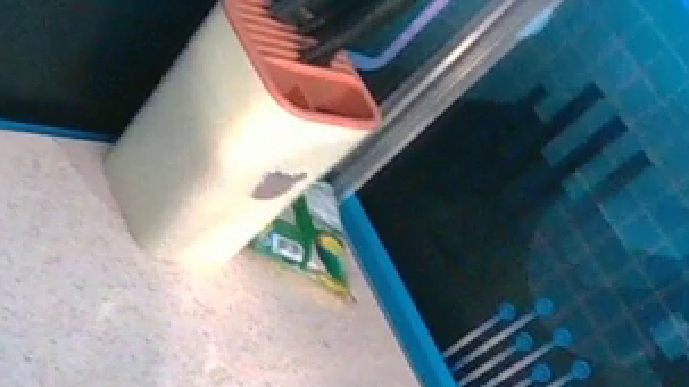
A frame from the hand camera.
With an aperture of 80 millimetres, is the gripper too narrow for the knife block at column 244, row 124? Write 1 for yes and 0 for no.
1
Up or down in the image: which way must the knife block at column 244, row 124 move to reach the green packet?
down
